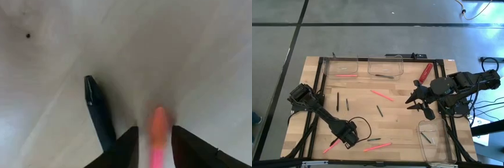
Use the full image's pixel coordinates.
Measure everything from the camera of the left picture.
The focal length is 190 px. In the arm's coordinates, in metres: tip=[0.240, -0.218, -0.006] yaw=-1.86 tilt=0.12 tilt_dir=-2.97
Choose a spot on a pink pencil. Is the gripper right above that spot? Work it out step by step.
Pink pencil: pixel (156, 149)
Where the gripper would land: (152, 130)
Offset right in the image ≈ 0.004 m
Offset up in the image ≈ -0.016 m
Image right, in the arm's axes = (cos(yaw), sin(yaw)) = (cos(-1.86), sin(-1.86)) = (-0.285, -0.958)
Image up, in the arm's axes = (-sin(yaw), cos(yaw)) = (0.958, -0.285)
Move = offset right * image right + offset up * image up = 0.004 * (-0.285, -0.958) + (-0.016) * (0.958, -0.285) = (-0.016, 0.001) m
Goal = tip + move = (0.240, -0.218) + (-0.016, 0.001) = (0.224, -0.217) m
Distance to move = sqrt((-0.016)^2 + 0.001^2) = 0.016 m
Lined up (within 0.02 m)? 0.016 < 0.02, so yes
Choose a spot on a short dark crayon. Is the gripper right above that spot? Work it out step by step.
Short dark crayon: pixel (98, 113)
Where the gripper would land: (152, 130)
Offset right in the image ≈ -0.030 m
Offset up in the image ≈ 0.016 m
Image right, in the arm's axes = (cos(yaw), sin(yaw)) = (cos(-1.86), sin(-1.86)) = (-0.285, -0.958)
Image up, in the arm's axes = (-sin(yaw), cos(yaw)) = (0.958, -0.285)
Move = offset right * image right + offset up * image up = -0.030 * (-0.285, -0.958) + 0.016 * (0.958, -0.285) = (0.024, 0.024) m
Goal = tip + move = (0.240, -0.218) + (0.024, 0.024) = (0.264, -0.194) m
Distance to move = sqrt(0.024^2 + 0.024^2) = 0.034 m
Lined up (within 0.02 m)? 0.034 >= 0.02, so no
